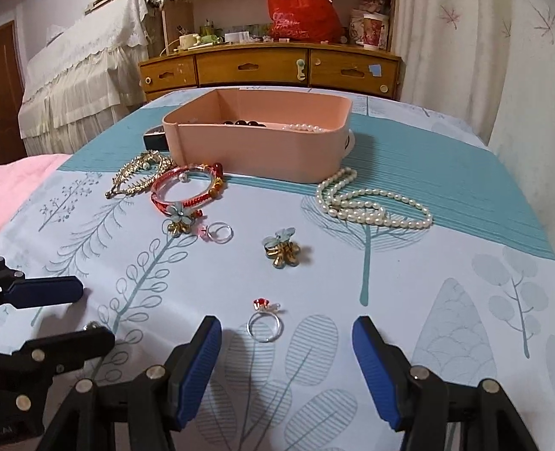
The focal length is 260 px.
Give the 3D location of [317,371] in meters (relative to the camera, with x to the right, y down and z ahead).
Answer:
(0.018, 0.066, 0.105)

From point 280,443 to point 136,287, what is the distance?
0.395 feet

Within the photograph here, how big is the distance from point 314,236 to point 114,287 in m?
0.136

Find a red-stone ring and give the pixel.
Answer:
(265, 321)

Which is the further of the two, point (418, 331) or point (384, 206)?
point (384, 206)

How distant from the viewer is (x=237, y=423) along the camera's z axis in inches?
3.45

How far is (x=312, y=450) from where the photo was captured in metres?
0.077

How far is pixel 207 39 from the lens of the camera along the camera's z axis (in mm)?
1142

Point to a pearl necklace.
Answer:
(365, 206)

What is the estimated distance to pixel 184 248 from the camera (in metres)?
0.164

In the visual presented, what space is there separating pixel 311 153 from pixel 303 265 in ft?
0.297

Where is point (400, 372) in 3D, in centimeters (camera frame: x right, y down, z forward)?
(4.0, 4.7, 6.9)

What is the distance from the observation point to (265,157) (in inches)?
8.16

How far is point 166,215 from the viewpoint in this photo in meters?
0.190

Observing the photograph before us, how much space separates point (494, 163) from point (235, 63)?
100.4cm

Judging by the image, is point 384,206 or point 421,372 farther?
point 384,206

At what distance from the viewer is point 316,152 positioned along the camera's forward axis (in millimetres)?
194

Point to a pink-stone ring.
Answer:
(218, 231)

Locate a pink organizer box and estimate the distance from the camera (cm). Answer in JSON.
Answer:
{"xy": [260, 142], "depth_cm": 19.8}

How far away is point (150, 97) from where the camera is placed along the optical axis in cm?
109.9

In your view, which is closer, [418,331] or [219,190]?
[418,331]
